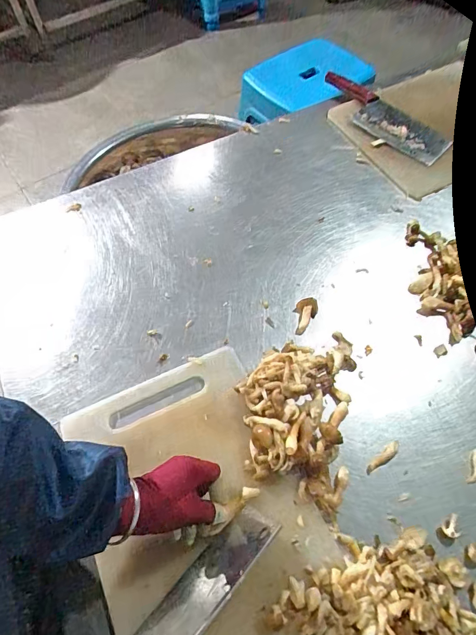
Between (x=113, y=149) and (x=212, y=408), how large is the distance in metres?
1.026

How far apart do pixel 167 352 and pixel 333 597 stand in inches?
13.87

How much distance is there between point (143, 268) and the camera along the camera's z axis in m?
0.644

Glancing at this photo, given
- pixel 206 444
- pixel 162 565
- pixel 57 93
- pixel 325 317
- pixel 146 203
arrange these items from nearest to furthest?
pixel 162 565 < pixel 206 444 < pixel 325 317 < pixel 146 203 < pixel 57 93

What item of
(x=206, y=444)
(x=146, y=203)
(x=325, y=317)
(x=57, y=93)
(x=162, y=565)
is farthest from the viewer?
(x=57, y=93)

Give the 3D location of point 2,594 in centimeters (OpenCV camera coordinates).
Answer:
(-17.3, 20.3, 28.6)

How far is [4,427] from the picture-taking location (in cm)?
32.0

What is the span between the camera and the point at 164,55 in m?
2.194

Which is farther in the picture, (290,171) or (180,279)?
(290,171)

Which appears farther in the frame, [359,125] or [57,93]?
[57,93]

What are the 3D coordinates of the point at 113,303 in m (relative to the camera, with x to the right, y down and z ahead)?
(-0.197, -0.023, 0.619)

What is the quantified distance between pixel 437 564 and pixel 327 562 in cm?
11.8

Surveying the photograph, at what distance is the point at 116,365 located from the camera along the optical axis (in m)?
0.558

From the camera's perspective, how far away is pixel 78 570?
16.86 inches

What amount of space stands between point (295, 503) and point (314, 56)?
1219 mm

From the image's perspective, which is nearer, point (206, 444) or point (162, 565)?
point (162, 565)

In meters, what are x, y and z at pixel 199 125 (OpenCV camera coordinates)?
(-0.122, -0.607, 1.235)

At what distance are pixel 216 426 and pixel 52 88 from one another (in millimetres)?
2435

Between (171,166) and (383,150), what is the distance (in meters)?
0.409

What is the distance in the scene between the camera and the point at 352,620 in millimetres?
383

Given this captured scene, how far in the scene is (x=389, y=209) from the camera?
68.4cm

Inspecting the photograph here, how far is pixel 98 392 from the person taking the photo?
21.25 inches

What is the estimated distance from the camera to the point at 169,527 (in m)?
0.388
